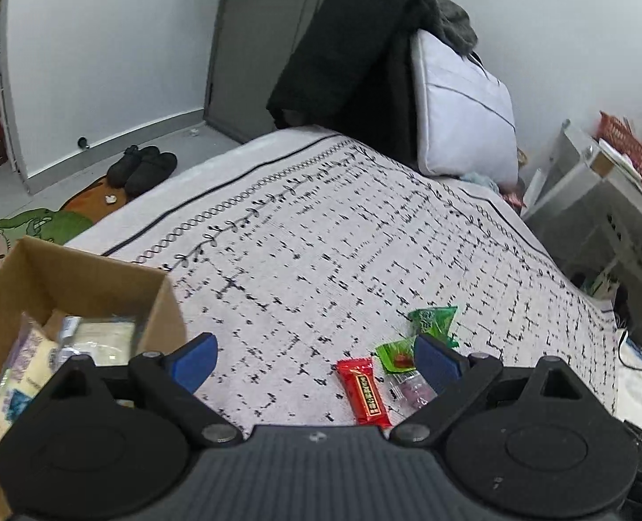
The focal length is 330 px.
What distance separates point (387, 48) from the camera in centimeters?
46.8cm
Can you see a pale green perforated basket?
no
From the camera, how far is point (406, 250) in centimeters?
41.1cm
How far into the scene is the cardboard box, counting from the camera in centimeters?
20.3cm
